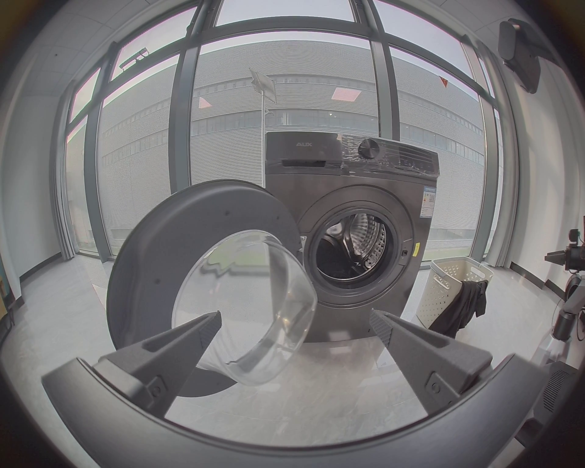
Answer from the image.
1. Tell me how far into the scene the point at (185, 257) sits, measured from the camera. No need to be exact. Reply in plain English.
The point at (185, 257) has a depth from the camera of 177 mm.
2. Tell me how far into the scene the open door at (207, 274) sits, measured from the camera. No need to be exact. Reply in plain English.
The open door at (207, 274) has a depth from the camera of 208 mm.
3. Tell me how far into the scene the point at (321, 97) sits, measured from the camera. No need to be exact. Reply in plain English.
The point at (321, 97) has a depth from the camera of 879 mm.
